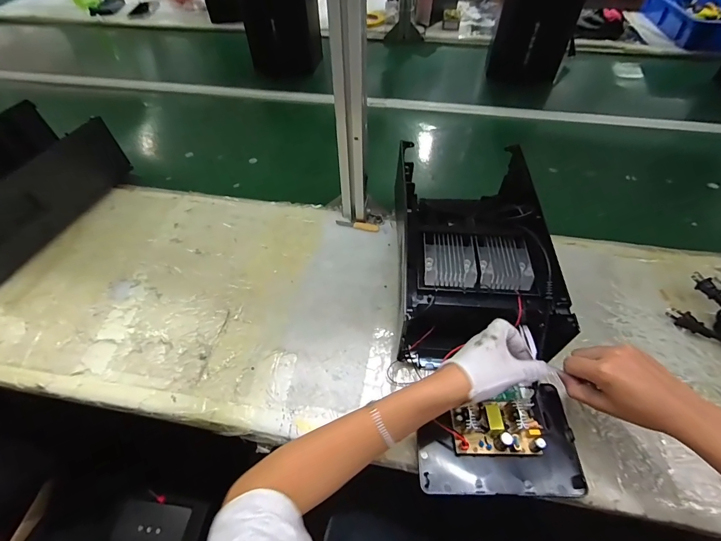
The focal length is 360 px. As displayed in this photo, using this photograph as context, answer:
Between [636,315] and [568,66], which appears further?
[568,66]

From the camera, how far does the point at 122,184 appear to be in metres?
0.753

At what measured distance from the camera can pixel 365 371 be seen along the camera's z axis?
504 millimetres

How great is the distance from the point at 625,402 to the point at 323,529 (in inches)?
19.60

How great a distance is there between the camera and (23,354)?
1.740ft

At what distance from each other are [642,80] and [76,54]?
2.710m

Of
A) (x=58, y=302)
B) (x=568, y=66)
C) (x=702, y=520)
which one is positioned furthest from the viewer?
(x=568, y=66)

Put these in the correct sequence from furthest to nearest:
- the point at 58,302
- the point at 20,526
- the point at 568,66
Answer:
the point at 568,66 → the point at 20,526 → the point at 58,302

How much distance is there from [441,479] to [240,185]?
661 mm

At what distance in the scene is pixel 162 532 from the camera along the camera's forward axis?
2.198ft

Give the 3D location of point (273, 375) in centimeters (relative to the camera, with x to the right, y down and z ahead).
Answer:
(-12.1, 14.7, 50.1)

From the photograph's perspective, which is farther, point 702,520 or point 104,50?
point 104,50

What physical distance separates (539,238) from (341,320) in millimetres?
304

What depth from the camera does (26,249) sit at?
2.094ft

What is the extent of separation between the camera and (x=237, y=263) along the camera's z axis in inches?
24.70

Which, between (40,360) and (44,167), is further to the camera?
(44,167)

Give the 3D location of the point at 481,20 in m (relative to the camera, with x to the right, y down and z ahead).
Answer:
(0.418, -0.862, 1.234)

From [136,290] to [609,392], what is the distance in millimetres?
679

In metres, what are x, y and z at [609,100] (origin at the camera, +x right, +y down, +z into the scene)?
(0.825, -0.566, 1.188)

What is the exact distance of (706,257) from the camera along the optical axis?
0.603 meters

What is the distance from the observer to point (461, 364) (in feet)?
1.227

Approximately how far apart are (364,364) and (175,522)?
1.701ft

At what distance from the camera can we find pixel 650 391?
1.179 feet
